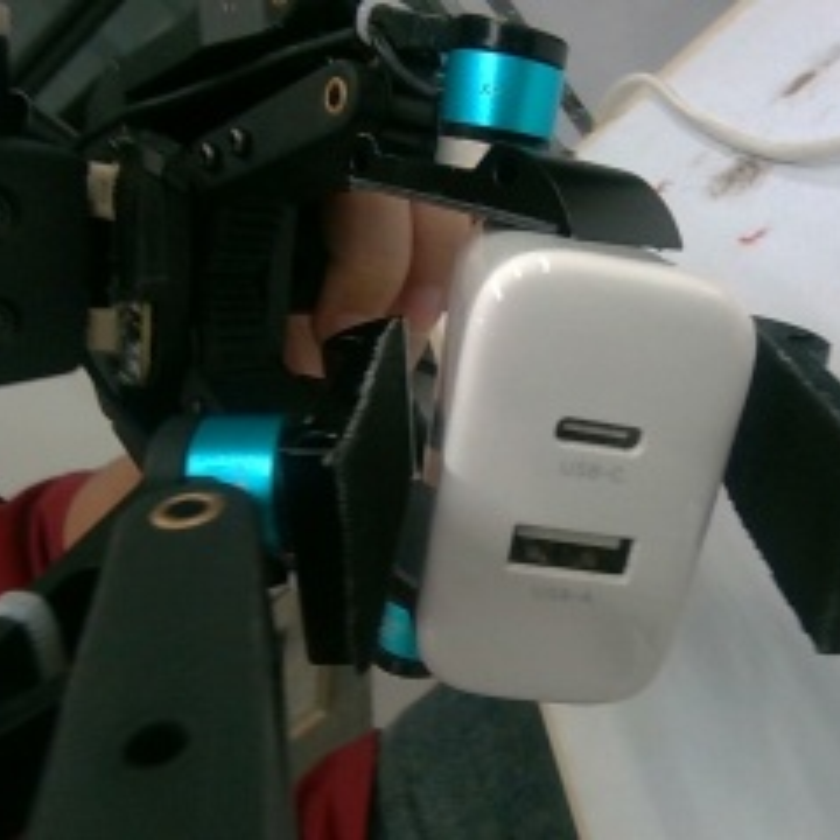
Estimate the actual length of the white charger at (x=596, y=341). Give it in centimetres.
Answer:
approx. 5.5 cm
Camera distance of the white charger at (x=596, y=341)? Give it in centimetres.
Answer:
approx. 8.4 cm
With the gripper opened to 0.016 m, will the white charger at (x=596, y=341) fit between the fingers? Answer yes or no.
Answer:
no
